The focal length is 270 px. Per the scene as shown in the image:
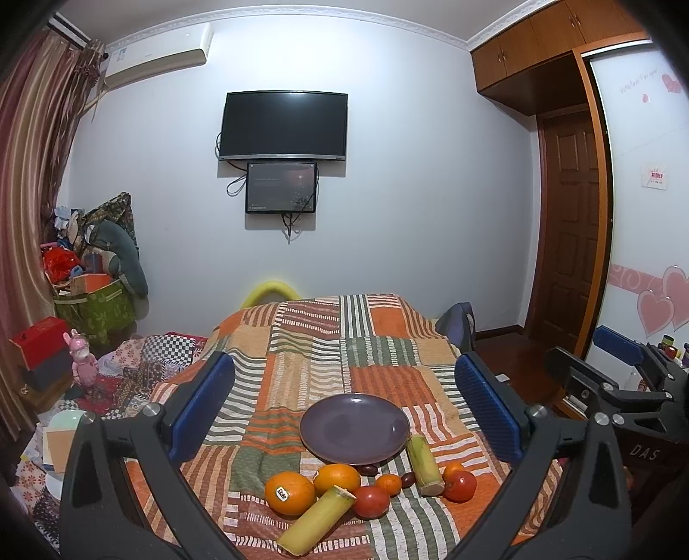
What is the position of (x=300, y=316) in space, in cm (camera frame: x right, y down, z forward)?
(-13.8, 11.9, 79.8)

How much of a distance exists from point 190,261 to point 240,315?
869mm

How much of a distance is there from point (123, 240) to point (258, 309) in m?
1.134

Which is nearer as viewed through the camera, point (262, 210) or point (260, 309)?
point (260, 309)

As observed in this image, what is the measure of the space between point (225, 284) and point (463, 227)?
1.635 m

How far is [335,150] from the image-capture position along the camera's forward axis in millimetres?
1377

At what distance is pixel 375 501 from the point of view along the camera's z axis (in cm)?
23.3

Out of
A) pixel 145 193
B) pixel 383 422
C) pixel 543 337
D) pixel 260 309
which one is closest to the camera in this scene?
pixel 383 422

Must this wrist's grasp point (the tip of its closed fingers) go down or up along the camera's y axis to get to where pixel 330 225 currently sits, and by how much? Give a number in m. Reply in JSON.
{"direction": "up", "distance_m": 0.343}

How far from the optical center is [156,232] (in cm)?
130.9

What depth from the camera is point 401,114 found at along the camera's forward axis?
145.6 centimetres

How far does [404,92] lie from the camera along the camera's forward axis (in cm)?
142.0

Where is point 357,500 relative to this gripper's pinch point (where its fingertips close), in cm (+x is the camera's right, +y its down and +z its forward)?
(1.4, 23.6, 10.6)

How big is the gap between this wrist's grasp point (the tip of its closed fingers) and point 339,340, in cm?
63.3

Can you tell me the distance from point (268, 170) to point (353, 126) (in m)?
0.583

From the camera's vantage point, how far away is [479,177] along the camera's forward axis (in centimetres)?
166.5

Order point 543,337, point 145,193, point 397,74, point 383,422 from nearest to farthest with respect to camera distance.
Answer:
point 383,422 → point 145,193 → point 397,74 → point 543,337

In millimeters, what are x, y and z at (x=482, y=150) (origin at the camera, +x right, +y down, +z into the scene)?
(1025, -952, 1625)

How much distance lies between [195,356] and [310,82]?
1606 mm

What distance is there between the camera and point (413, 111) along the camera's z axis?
1.463m

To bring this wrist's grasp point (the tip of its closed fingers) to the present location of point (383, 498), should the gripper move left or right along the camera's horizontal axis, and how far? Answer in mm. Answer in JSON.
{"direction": "right", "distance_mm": 47}

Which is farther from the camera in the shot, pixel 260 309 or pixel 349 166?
pixel 349 166

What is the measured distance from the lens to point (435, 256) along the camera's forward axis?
5.662ft

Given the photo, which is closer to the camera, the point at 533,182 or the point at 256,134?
the point at 256,134

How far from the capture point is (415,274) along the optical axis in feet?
5.662

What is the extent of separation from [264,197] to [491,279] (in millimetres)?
1757

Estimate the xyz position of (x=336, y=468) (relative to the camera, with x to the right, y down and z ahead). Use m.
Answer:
(-0.012, 0.249, 0.281)
